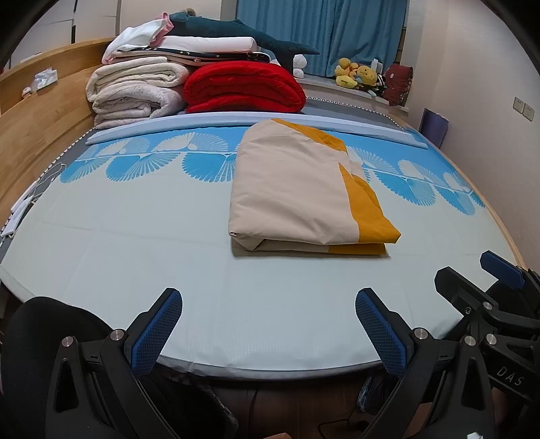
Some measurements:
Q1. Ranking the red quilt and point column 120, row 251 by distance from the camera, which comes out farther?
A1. red quilt

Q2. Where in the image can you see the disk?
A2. can't see any disk

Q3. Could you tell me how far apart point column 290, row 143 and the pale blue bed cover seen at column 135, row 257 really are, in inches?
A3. 15.9

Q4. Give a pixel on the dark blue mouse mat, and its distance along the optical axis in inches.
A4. not in frame

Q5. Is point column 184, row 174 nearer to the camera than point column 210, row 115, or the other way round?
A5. point column 184, row 174

